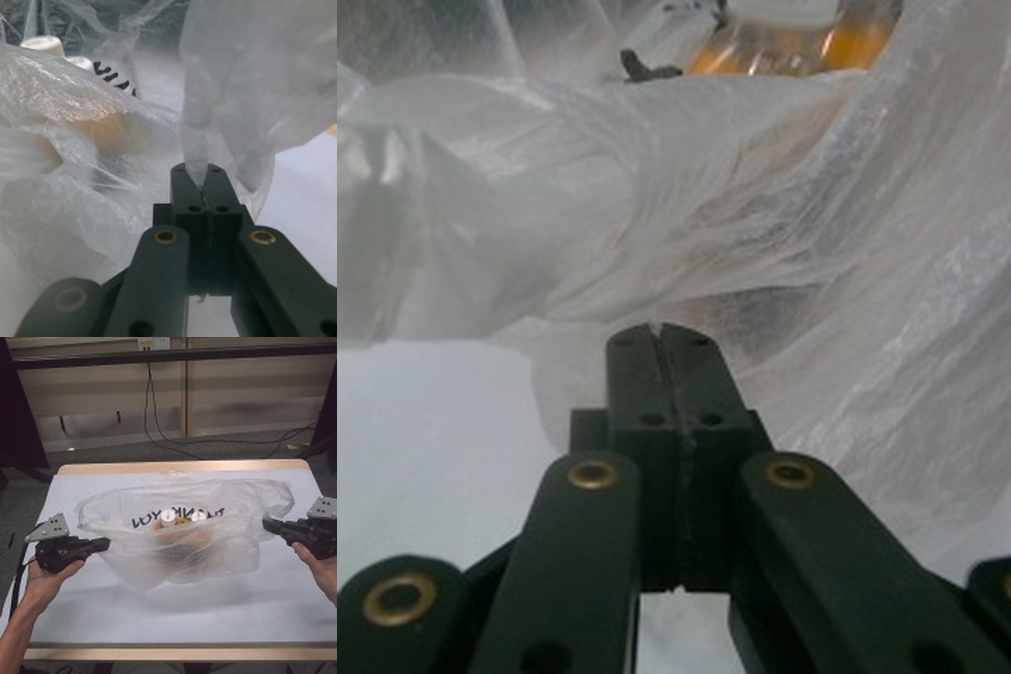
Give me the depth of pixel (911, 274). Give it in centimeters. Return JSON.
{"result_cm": 14}
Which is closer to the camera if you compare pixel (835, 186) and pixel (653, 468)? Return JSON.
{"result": "pixel (653, 468)"}
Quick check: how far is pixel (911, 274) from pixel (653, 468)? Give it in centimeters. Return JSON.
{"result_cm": 9}
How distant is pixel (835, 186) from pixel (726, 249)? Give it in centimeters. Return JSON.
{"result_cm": 3}
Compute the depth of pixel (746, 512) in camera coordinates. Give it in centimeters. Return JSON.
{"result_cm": 7}
